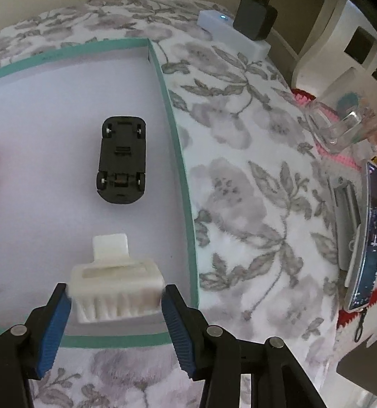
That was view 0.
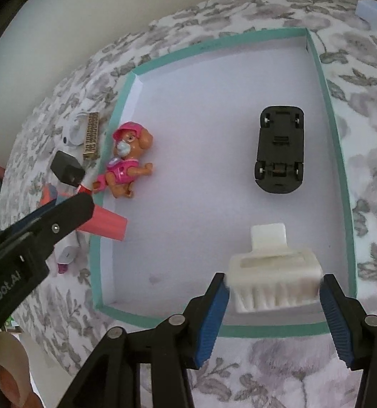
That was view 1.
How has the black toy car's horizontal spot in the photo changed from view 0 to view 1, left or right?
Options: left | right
right
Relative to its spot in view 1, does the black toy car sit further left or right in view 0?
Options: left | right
left
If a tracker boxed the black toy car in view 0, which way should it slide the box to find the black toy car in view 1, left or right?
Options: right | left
right
